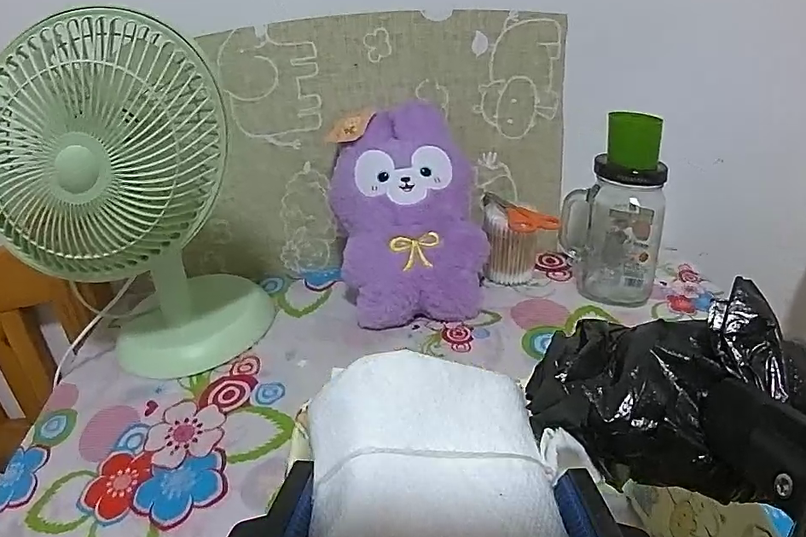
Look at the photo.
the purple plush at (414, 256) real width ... 119 mm
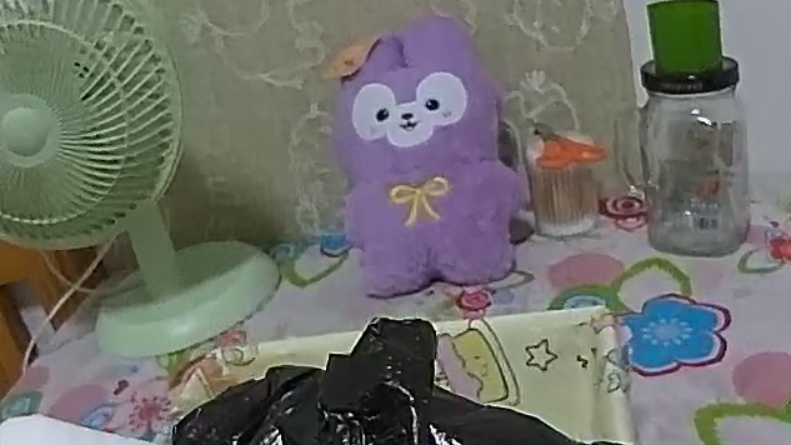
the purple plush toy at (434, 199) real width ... 122 mm
